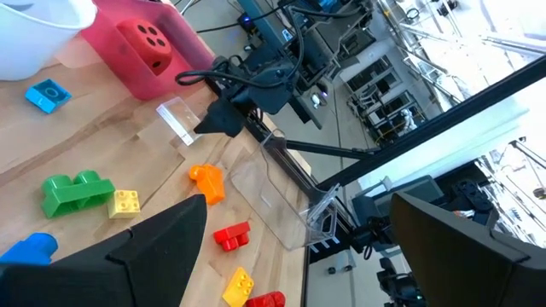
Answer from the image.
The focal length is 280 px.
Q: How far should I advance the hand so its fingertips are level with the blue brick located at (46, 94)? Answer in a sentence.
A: The axial distance from the jaws to the blue brick located at (46, 94) is 25.2 cm.
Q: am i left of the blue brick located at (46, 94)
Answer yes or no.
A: No
